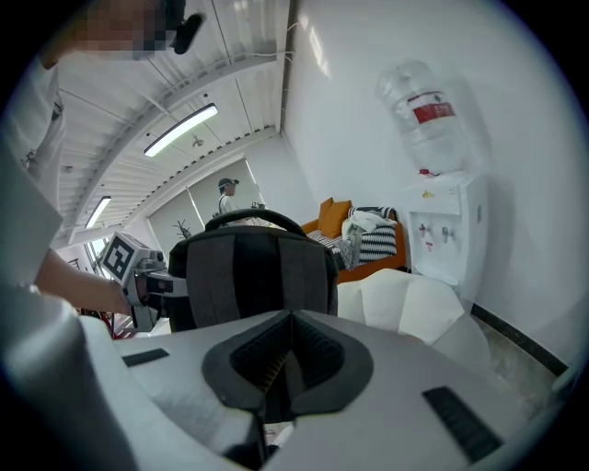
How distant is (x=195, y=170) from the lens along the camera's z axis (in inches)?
104.60

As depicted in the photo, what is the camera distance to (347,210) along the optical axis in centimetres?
160.5

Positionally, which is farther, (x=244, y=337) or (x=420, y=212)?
(x=420, y=212)

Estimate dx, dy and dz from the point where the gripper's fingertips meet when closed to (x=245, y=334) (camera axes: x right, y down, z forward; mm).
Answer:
(-21, 2, -38)

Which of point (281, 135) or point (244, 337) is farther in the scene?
point (281, 135)

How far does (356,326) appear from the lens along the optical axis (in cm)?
8.2

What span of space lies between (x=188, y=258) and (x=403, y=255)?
4.296ft

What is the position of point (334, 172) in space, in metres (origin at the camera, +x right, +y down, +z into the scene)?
(0.517, -0.858, 1.643)

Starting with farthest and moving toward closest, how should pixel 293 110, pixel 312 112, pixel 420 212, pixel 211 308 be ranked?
pixel 293 110, pixel 312 112, pixel 420 212, pixel 211 308

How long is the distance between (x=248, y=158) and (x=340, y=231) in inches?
104.98

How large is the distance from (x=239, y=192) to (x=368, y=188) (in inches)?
111.30

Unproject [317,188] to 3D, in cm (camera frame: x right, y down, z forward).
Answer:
(43.6, -93.9, 243.8)

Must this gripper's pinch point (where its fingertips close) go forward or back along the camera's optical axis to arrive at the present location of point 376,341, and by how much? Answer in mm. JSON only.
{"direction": "back", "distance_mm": 47}

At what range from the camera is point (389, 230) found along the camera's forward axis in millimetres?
897

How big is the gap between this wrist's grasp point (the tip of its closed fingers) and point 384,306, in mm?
624

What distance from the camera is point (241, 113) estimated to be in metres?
1.86

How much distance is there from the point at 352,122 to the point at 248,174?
2664 millimetres

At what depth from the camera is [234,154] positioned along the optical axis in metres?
2.77

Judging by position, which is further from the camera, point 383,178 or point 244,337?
point 383,178

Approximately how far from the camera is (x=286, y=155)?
2.88m

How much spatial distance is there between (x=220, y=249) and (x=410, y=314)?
0.67m

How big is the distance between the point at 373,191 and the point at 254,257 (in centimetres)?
128.7

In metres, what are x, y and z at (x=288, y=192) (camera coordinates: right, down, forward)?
(-0.127, -1.057, 3.051)

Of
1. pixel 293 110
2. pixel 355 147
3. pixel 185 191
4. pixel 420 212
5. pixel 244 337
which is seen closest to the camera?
pixel 244 337

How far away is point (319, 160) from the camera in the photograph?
1.86m

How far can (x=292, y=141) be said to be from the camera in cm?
251.9

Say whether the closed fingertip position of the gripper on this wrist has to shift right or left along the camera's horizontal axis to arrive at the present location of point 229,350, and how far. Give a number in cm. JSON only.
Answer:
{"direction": "left", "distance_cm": 2.4}
